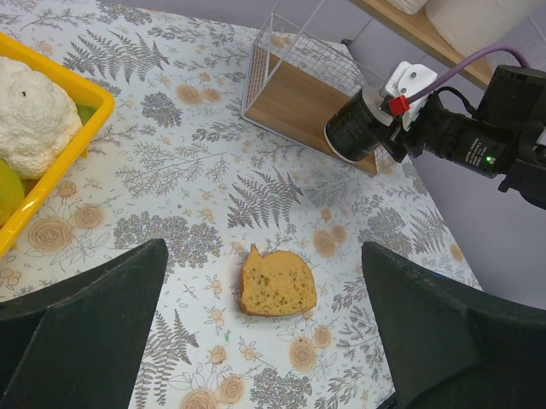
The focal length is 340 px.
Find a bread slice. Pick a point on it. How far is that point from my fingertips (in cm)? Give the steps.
Where the fingertips would meet: at (263, 248), depth ≈ 14.9 cm
Bread slice: at (277, 283), depth ≈ 42.6 cm
Forward = object depth − fingertip depth = 42.6 − 14.9 = 27.7 cm
Right of the fingertips ≈ 1.6 cm
Down from the fingertips ≈ 7.8 cm
Distance = √(forward² + right² + down²) = √(27.7² + 1.6² + 7.8²) = 28.8 cm
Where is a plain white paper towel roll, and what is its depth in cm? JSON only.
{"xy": [471, 25], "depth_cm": 43.2}
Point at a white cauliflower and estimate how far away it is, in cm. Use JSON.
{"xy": [40, 121], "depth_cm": 30.4}
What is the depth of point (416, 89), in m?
0.372
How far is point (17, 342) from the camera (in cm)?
6.1
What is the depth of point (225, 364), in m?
0.375
